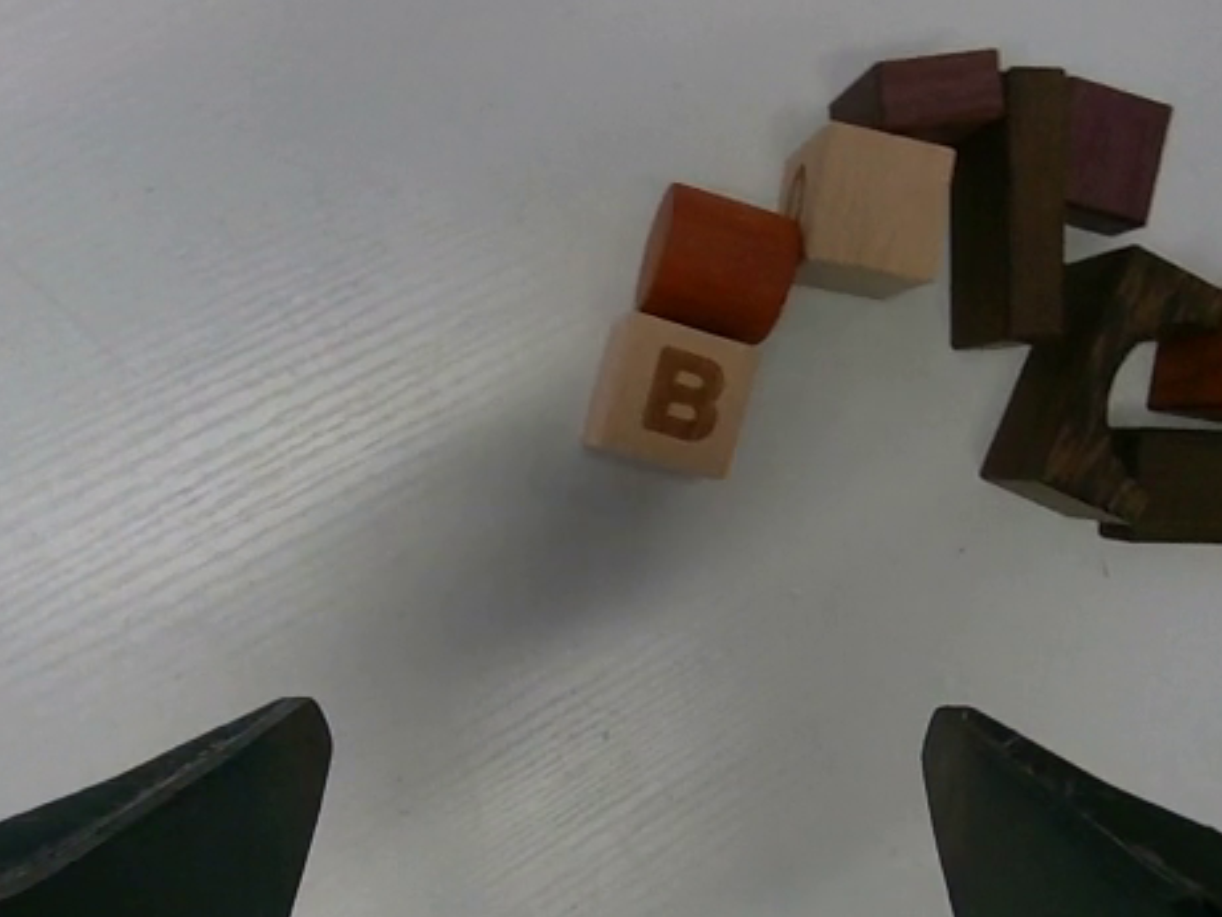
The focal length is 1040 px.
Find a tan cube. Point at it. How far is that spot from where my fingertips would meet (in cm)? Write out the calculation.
Where the fingertips would meet: at (623, 725), depth ≈ 14.9 cm
Tan cube: at (868, 208), depth ≈ 22.3 cm
Forward = object depth - fingertip depth = 22.3 - 14.9 = 7.4 cm
Right of the fingertips ≈ 5.0 cm
Down from the fingertips ≈ -10.3 cm
Total distance = √(forward² + right² + down²) = √(7.4² + 5.0² + (-10.3)²) = 13.6 cm
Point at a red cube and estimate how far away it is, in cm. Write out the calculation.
Location: (719, 255)
Opposite edges: (650, 245), (790, 287)
Size in pixels = √((790 - 650)² + (287 - 245)²) = 146 px
Physical size ≈ 3.1 cm
Depth = focal length × physical size / size in pixels = 1040 × 3.1 / 146 = 22.1 cm
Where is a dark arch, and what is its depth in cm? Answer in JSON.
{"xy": [1098, 382], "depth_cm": 24.0}
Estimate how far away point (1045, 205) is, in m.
0.230
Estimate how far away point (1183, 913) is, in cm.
7.7
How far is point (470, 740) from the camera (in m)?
0.252
